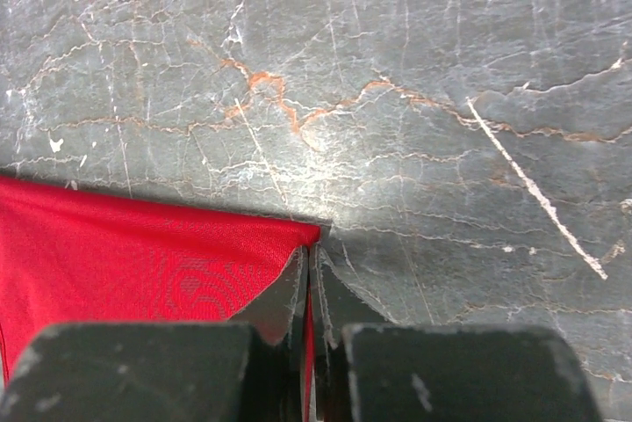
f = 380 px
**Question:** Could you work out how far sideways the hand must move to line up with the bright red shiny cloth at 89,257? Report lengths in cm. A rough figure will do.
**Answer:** 12 cm left

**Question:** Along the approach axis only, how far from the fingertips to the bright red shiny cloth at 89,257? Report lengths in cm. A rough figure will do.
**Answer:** 3 cm

